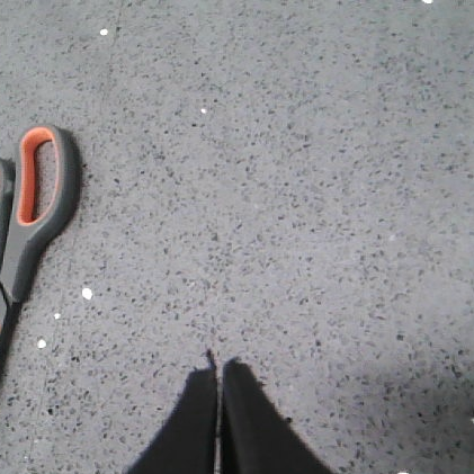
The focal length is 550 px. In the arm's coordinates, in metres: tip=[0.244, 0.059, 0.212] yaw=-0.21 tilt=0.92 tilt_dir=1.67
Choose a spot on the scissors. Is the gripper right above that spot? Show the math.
Scissors: at (10, 237)
Going straight down, the gripper lands at: (329, 467)
Error right in the picture: about -0.146 m
Error up in the picture: about 0.122 m
Picture right, in the arm's axes = (cos(yaw), sin(yaw)) = (cos(-0.21), sin(-0.21)) = (0.978, -0.208)
Picture up, in the arm's axes = (-sin(yaw), cos(yaw)) = (0.208, 0.978)
Move = error right * picture right + error up * picture up = -0.146 * (0.978, -0.208) + 0.122 * (0.208, 0.978) = (-0.117, 0.150) m
Goal = tip + move = (0.244, 0.059) + (-0.117, 0.150) = (0.127, 0.209) m
Distance to move = sqrt((-0.117)^2 + 0.150^2) = 0.190 m
Lined up (within 0.02 m)? 0.190 >= 0.02, so no
